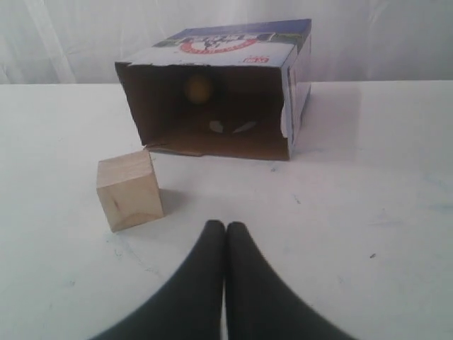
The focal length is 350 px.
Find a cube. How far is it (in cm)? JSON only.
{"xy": [129, 188], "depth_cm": 38.1}
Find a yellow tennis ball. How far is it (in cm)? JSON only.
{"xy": [199, 88], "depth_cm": 63.7}
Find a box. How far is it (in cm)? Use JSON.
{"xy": [226, 49], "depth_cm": 48.9}
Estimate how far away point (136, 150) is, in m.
0.558
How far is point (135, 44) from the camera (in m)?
0.877
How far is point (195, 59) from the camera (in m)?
0.468
